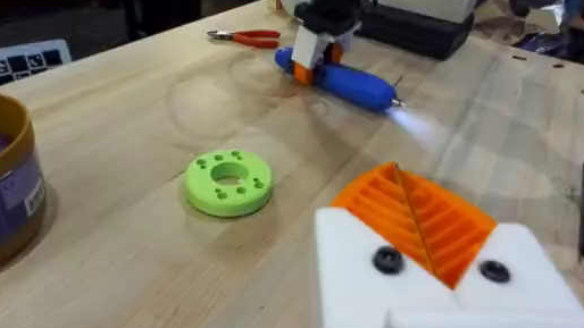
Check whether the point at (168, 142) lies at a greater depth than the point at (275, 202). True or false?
true
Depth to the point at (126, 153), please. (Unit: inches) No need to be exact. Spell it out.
eighteen inches
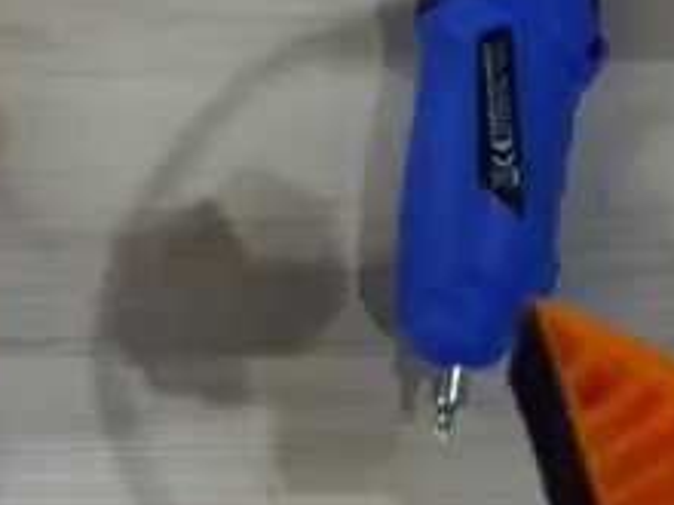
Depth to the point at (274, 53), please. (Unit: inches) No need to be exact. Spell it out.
fourteen inches
